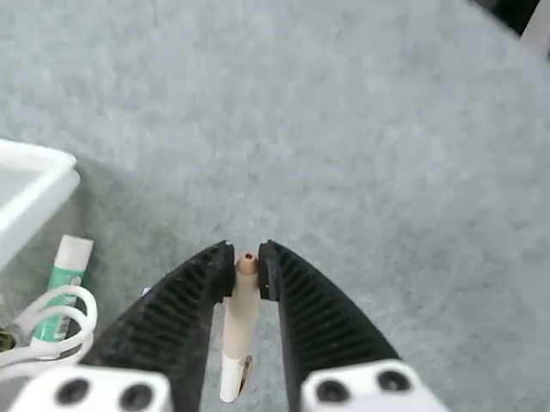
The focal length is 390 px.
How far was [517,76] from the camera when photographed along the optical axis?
33.3 centimetres

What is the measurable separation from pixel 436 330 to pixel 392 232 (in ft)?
0.27

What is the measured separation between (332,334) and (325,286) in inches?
0.78

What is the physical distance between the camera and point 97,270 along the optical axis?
0.28 m

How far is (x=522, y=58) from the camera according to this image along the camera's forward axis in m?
0.34

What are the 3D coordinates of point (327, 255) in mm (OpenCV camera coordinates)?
(45, 42, 301)

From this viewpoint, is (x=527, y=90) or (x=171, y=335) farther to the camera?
(x=527, y=90)

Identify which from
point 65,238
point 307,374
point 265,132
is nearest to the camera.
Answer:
point 307,374

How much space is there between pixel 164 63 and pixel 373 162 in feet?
0.59

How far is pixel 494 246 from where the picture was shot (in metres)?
0.32

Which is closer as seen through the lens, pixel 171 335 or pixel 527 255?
pixel 171 335

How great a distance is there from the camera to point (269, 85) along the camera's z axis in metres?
0.30

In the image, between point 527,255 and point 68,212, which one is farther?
point 527,255

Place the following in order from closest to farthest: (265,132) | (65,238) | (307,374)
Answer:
(307,374) → (65,238) → (265,132)

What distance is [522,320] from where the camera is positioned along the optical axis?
31.7 cm

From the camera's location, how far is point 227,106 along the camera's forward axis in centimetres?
30.0

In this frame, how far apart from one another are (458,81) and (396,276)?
0.17 m

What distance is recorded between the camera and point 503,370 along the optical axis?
312mm

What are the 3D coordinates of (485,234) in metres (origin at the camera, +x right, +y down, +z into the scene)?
(0.175, 0.027, 0.319)

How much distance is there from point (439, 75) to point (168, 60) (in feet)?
0.72

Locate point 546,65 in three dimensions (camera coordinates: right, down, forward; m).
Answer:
(0.239, -0.118, 0.337)

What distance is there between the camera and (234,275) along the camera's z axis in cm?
13.6

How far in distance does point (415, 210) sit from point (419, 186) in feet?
0.07
